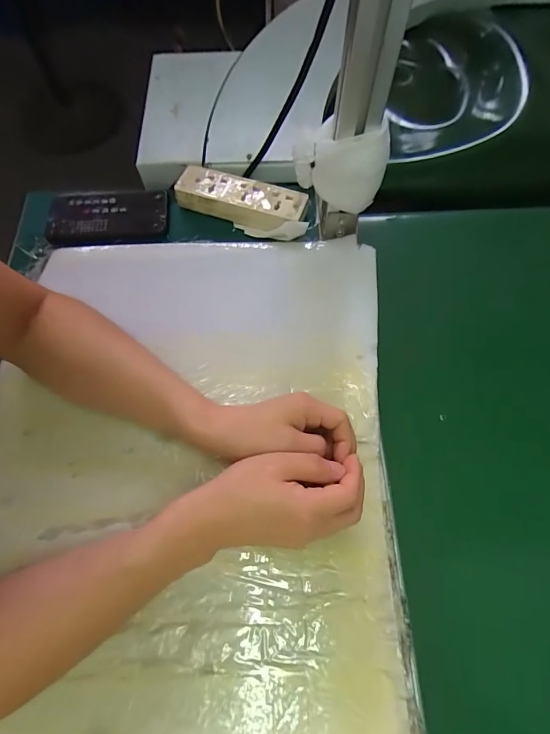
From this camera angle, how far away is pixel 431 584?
701 mm

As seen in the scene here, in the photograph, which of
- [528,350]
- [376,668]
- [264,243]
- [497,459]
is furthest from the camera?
[497,459]

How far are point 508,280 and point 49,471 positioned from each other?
64.8 centimetres

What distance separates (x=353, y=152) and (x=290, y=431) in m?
0.28

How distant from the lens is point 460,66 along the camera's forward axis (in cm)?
66.4

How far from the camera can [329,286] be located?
49.3cm

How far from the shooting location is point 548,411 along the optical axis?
2.155 feet

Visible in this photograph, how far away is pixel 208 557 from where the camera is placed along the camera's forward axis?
1.031 feet

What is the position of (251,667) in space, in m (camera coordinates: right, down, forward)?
(-0.020, 0.251, 0.330)

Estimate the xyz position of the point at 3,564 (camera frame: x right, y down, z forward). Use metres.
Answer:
(-0.249, 0.181, 0.362)

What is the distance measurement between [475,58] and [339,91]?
0.40 meters

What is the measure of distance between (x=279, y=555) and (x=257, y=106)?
2.431ft

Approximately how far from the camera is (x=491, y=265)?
0.58m

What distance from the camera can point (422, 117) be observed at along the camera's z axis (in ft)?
1.97

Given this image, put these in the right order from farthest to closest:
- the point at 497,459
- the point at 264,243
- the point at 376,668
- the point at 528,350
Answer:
the point at 497,459 → the point at 528,350 → the point at 264,243 → the point at 376,668

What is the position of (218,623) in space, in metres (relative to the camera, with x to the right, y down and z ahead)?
(-0.049, 0.223, 0.343)

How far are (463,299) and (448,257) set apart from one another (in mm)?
76

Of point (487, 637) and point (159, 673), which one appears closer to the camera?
point (159, 673)

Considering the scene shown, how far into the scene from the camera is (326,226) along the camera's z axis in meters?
0.50

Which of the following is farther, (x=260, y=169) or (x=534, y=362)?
(x=534, y=362)

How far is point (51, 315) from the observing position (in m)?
0.38

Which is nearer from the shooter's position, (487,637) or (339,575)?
(339,575)

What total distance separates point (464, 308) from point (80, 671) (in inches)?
25.85
